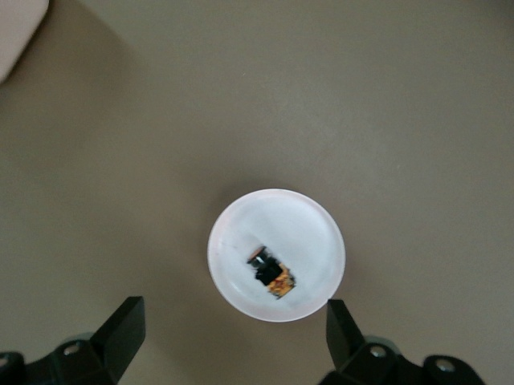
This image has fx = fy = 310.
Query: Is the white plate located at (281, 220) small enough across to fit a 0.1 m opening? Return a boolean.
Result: false
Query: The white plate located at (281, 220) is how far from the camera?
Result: about 420 mm
